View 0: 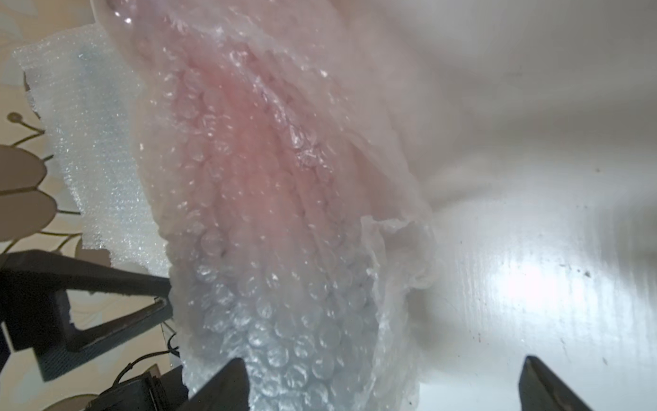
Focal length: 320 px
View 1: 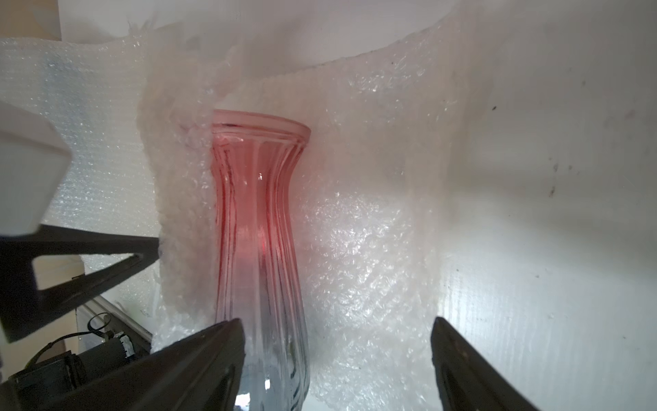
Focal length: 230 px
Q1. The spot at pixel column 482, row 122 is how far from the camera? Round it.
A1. Estimated at 14 centimetres.

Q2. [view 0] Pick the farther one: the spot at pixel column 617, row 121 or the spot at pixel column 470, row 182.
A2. It would be the spot at pixel column 470, row 182.

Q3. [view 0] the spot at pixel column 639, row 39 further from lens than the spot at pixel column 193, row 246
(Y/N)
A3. N

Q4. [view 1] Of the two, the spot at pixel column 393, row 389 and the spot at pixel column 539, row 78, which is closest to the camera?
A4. The spot at pixel column 539, row 78 is closest.

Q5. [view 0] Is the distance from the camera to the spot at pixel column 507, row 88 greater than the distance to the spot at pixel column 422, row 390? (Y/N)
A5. N

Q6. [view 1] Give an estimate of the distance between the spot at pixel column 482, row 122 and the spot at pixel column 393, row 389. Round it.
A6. Approximately 19 centimetres.

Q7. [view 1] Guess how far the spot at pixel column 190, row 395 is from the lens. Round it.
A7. The spot at pixel column 190, row 395 sits about 7 centimetres away.

